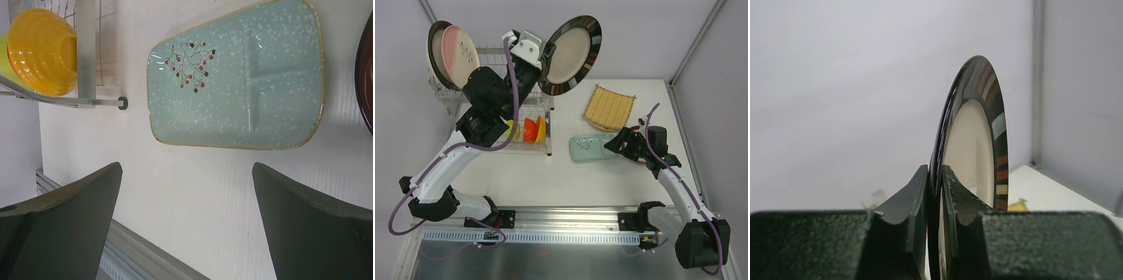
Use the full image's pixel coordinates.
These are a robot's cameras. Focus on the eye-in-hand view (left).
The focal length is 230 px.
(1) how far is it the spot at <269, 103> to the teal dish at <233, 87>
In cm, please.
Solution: Roughly 4.6 cm in a straight line.
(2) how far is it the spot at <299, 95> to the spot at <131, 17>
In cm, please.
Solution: Roughly 30.7 cm in a straight line.
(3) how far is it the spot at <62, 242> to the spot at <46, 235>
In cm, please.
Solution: Roughly 1.2 cm in a straight line.
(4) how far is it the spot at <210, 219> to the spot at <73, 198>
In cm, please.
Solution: Roughly 23.7 cm in a straight line.
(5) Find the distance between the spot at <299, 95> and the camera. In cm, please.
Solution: Looks like 20.1 cm.
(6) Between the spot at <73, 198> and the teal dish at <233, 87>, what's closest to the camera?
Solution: The spot at <73, 198>.
